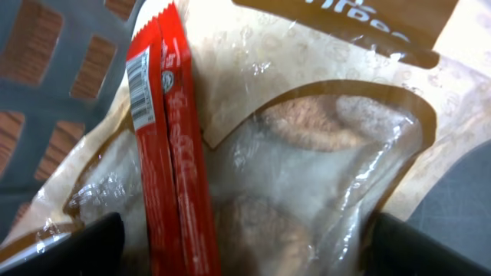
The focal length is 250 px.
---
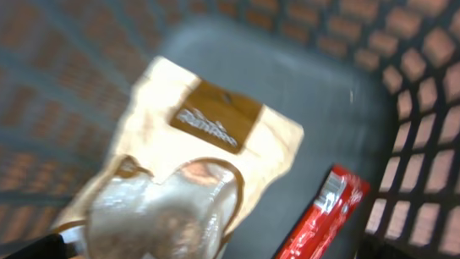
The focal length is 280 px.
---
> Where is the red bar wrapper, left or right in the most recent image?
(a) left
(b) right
b
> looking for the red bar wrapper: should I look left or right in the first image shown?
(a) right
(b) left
b
